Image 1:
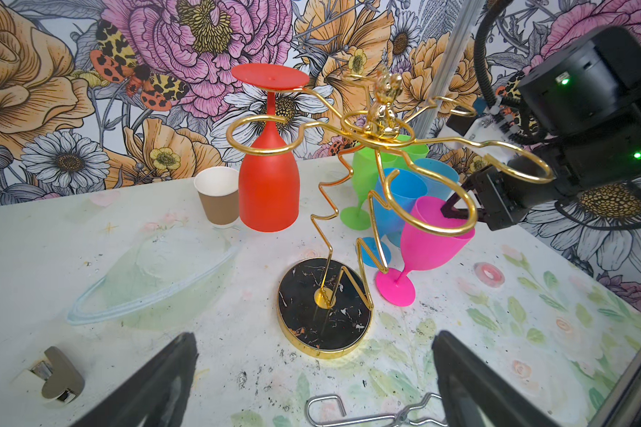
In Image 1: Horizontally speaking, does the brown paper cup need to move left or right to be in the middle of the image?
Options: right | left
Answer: right
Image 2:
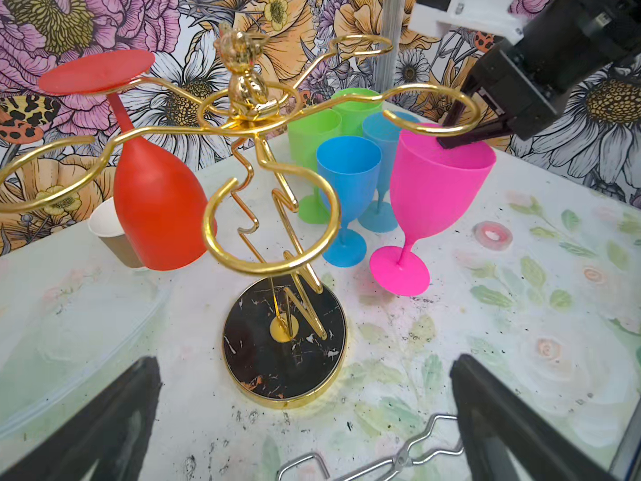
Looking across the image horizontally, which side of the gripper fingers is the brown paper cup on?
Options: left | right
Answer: left
